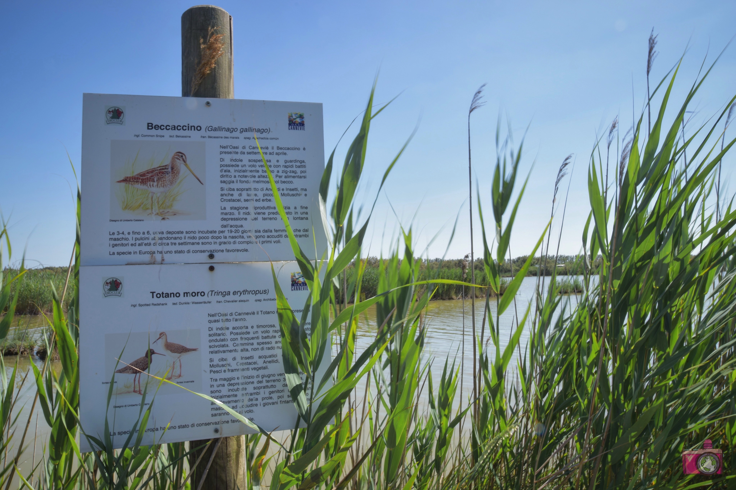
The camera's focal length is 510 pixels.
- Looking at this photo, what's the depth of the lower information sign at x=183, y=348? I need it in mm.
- 832 mm
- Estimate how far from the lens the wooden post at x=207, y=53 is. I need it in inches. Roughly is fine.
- 35 in
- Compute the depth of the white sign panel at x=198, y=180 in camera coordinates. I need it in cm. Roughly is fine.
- 88 cm
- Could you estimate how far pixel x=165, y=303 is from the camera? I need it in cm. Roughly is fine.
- 84 cm
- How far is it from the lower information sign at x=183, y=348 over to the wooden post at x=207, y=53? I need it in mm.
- 509 mm
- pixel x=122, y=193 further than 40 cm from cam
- Yes
